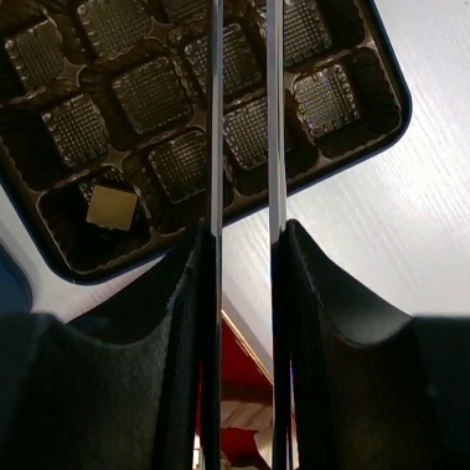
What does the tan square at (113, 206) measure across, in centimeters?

~2.3 cm

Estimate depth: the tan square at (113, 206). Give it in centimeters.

~25.4 cm

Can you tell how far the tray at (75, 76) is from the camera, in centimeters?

~22.8 cm

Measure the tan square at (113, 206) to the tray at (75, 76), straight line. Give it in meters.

~0.069 m

